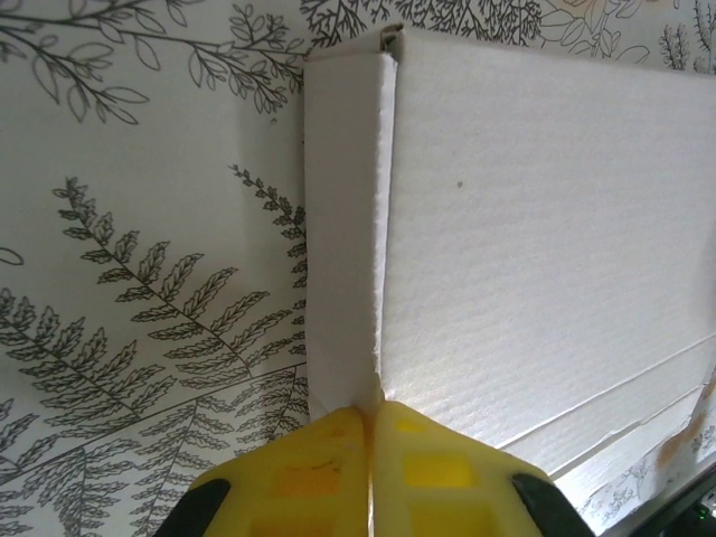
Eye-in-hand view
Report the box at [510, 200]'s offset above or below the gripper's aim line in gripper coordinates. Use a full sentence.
The TCP, moving up or down in the gripper's frame to center on the box at [510, 200], needs to go 4.4 cm up.
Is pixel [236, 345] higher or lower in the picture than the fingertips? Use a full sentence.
In the picture, pixel [236, 345] appears higher than the fingertips.
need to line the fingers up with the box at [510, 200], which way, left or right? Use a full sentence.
For alignment with the box at [510, 200], the direction of travel is right.
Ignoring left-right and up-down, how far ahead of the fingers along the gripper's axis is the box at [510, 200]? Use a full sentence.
In the pointing direction, the distance still to close between the jaws and the box at [510, 200] is 2.3 cm.
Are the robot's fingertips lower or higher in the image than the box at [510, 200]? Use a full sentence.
In the image, the robot's fingertips appear lower than the box at [510, 200].
